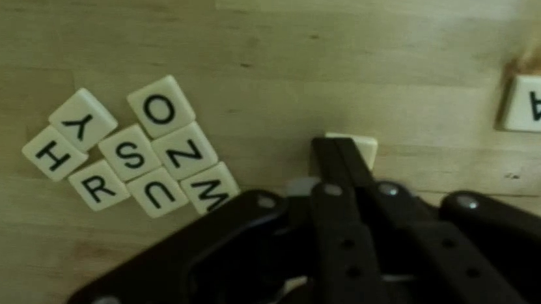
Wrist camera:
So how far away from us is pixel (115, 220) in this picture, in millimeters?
about 194 mm
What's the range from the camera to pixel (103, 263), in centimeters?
about 20.6 cm
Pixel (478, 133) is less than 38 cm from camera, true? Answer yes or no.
yes
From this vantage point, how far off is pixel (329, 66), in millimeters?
about 160 mm
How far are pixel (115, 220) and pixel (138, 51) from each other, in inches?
about 2.9 in
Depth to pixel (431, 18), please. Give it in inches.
about 6.0 in
